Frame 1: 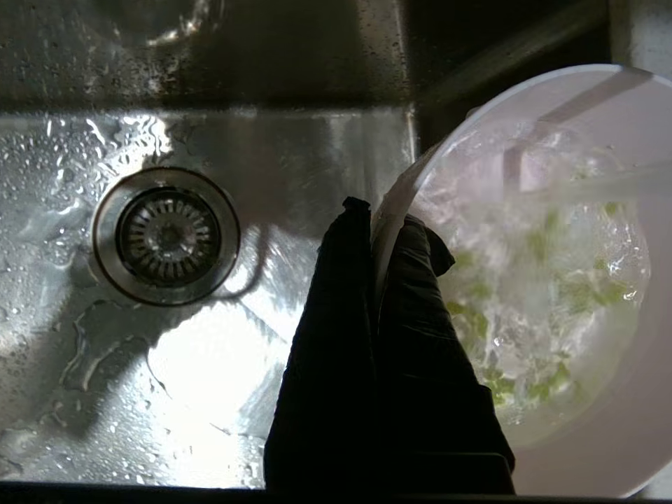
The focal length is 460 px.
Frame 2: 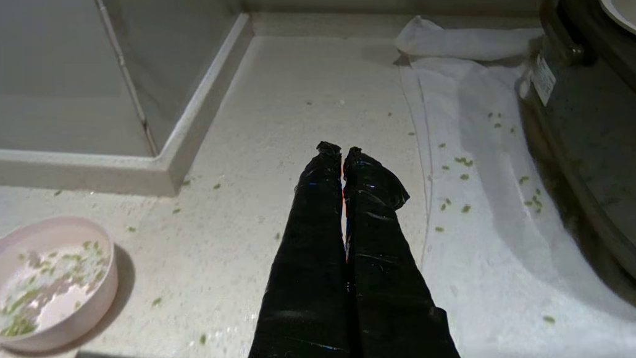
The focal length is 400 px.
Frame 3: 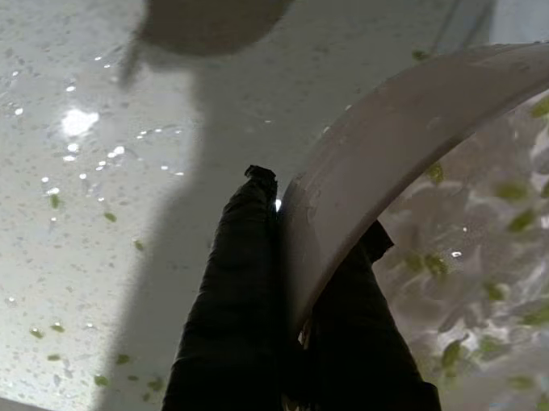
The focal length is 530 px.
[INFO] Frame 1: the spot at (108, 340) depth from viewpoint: 36.5 cm.
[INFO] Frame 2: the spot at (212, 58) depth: 57.1 cm.
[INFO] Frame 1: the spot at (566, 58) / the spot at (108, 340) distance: 37.7 cm.
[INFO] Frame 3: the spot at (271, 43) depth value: 29.9 cm.
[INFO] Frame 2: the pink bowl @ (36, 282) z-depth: 32.5 cm.
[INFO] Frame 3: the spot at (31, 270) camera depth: 30.4 cm.
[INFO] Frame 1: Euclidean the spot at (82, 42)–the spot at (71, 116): 11.4 cm.
